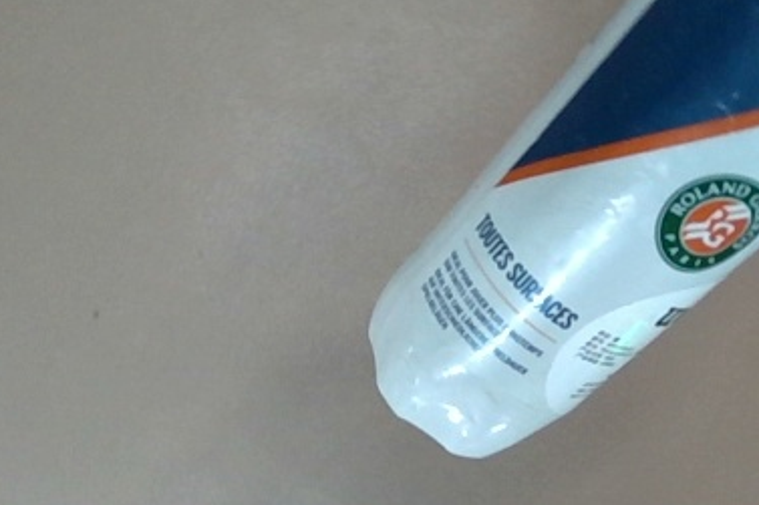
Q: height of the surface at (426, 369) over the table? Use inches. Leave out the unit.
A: 2.7
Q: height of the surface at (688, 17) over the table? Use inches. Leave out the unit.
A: 2.4
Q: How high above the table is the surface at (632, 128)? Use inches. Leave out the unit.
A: 2.6
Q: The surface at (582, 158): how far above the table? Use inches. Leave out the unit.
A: 2.5
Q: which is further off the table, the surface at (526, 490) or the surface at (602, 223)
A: surface at (602, 223)
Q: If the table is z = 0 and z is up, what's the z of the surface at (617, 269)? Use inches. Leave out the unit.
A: 2.9
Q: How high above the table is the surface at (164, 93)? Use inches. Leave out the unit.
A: 0.0
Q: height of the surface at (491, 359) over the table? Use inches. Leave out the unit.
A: 2.8
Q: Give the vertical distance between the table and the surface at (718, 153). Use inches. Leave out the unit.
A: 2.8
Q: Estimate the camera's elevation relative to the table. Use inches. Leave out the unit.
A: 9.9
